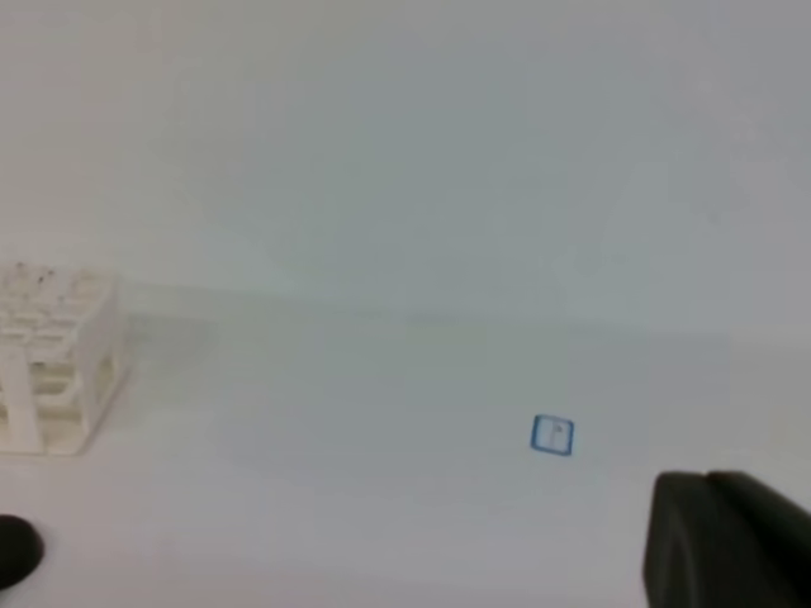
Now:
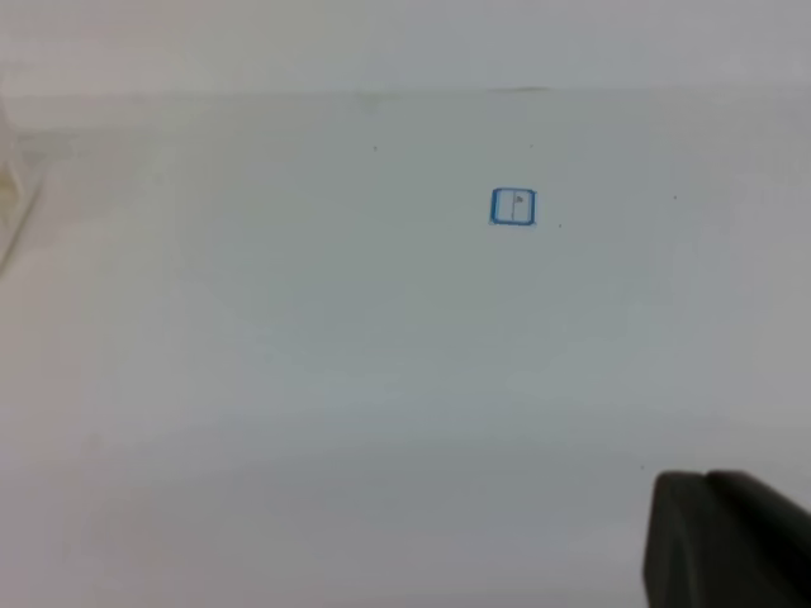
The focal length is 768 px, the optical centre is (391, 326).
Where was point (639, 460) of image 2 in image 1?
out of view
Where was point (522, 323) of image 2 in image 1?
[555, 554]
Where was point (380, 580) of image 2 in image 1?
out of view
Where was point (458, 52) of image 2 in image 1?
[510, 284]
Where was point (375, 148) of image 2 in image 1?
[430, 363]
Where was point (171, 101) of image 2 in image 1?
[253, 300]
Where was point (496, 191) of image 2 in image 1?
[537, 418]
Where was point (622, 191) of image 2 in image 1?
[655, 432]
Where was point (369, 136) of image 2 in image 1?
[425, 350]
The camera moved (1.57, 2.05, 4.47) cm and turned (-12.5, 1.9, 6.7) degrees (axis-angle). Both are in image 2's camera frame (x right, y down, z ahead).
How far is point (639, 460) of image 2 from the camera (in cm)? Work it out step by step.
In image 1: out of view, so can't triangulate
Estimated depth ≈ 32.3 cm
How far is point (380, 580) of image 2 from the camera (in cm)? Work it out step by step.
In image 1: out of view, so can't triangulate
Estimated depth ≈ 27.8 cm
